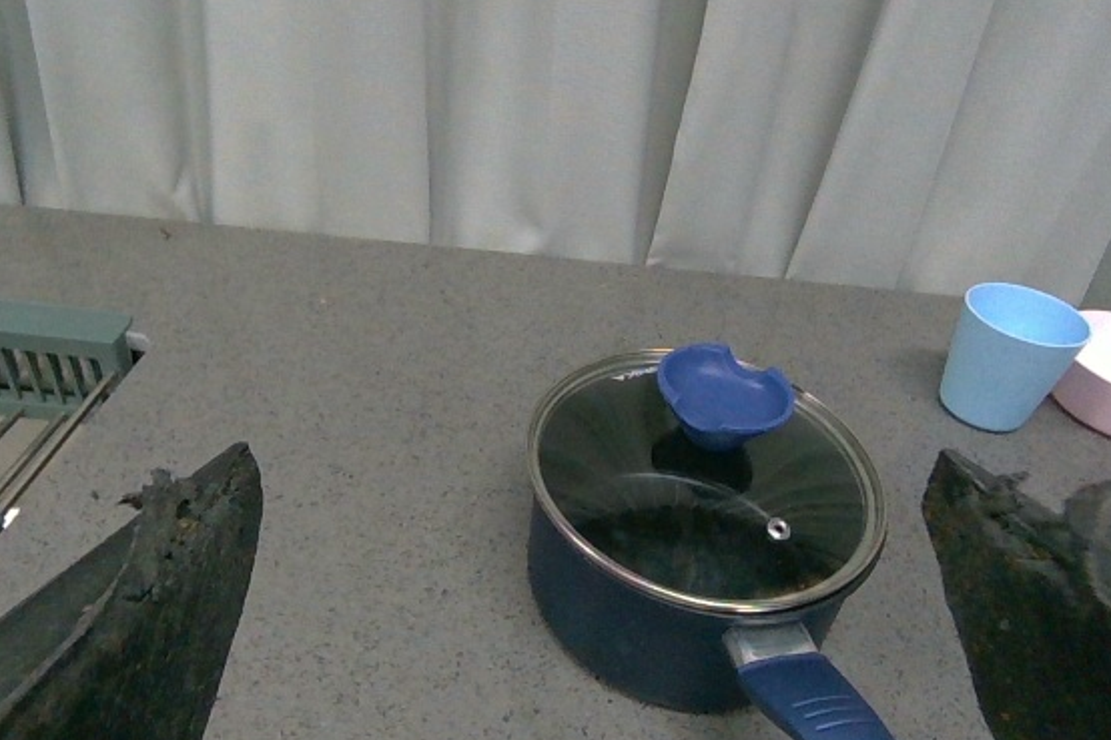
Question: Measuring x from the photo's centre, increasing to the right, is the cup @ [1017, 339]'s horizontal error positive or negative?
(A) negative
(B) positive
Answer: B

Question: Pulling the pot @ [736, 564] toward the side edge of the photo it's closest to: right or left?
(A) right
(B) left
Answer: A

